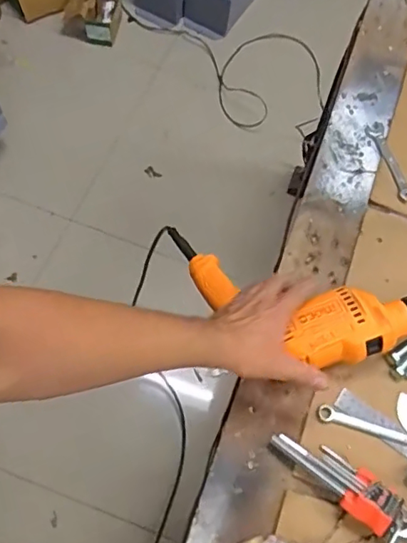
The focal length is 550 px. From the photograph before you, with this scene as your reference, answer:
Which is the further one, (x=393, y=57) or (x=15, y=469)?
(x=15, y=469)

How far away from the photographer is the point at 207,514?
593 mm

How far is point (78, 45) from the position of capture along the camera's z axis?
1.594 metres

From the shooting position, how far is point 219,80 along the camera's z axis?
1.597m

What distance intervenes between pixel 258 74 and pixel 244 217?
0.441 m

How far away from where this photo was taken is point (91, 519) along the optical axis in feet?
3.860

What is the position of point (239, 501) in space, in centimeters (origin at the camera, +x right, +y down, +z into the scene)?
(3.9, 24.4, 60.0)

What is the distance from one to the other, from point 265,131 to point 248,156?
3.46 inches

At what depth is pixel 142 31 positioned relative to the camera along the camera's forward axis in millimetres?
1642

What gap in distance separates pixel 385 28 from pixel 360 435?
0.658 metres

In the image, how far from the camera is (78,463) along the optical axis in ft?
3.960

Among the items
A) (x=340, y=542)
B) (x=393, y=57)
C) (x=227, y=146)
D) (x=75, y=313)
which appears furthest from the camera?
(x=227, y=146)

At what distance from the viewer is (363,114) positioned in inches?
32.40

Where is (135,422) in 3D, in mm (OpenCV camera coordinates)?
(-148, 329, 1236)

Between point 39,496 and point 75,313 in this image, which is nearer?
point 75,313

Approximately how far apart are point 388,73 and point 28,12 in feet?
3.976

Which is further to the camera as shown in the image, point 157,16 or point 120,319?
point 157,16

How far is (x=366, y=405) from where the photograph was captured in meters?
0.634

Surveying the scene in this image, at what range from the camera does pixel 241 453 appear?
618 millimetres

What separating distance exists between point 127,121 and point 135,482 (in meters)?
0.933

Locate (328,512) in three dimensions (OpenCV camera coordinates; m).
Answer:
(0.131, 0.253, 0.589)

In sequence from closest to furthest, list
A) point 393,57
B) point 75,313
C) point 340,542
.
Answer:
point 75,313 < point 340,542 < point 393,57

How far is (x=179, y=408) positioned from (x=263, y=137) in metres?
0.753
